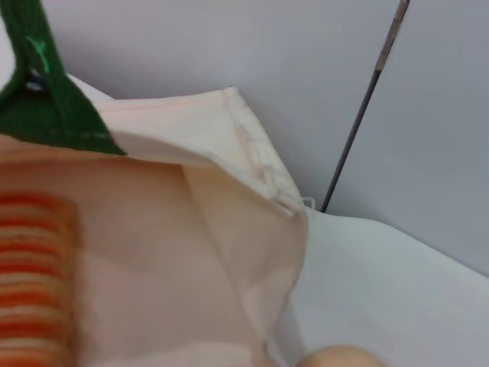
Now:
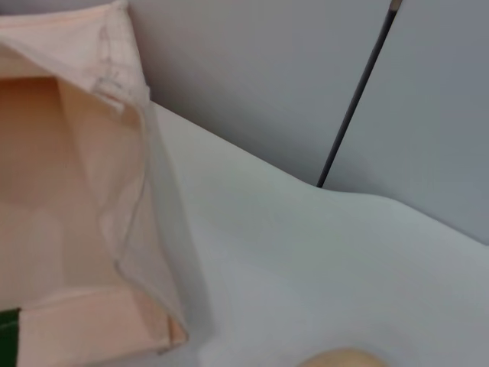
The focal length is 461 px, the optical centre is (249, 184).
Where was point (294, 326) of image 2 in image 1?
[296, 325]
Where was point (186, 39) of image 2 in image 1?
[211, 85]
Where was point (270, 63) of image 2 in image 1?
[281, 107]
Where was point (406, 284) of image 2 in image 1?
[393, 294]
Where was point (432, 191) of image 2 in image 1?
[417, 216]
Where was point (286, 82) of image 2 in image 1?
[294, 122]
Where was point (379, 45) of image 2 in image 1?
[368, 96]
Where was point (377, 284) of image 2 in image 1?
[367, 293]
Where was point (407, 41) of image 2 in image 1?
[390, 94]
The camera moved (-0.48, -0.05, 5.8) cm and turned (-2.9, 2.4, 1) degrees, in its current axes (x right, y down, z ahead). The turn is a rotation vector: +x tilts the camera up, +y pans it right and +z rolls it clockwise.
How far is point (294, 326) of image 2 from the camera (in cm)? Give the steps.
Same point in image 1: (296, 325)
Lens distortion: small
With the camera's turn undone = (296, 325) rotated by (2.9, -2.4, -1) degrees = (278, 299)
Disparity in y = 299 - 326 = -27 px
Pixels from centre = 299 - 184 = 115 px
Depth = (focal length · move down - pixels from centre · move ahead) / disparity = (461 · (-0.05) - 115 · 5.8) / (-27) = (-23.05 - 667) / (-27) = -690.05 / (-27) = 25.6 cm
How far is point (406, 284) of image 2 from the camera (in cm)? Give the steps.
Same point in image 1: (393, 294)
Lens distortion: small
With the camera's turn undone = (393, 294) rotated by (2.9, -2.4, -1) degrees = (372, 266)
Disparity in x = 372 - 406 = -34 px
Pixels from centre = 372 - 249 = 123 px
Depth = (focal length · move right - pixels from centre · move ahead) / disparity = (461 · (-0.48) - 123 · 5.8) / (-34) = (-221.28 - 713.4) / (-34) = -934.68 / (-34) = 27.5 cm
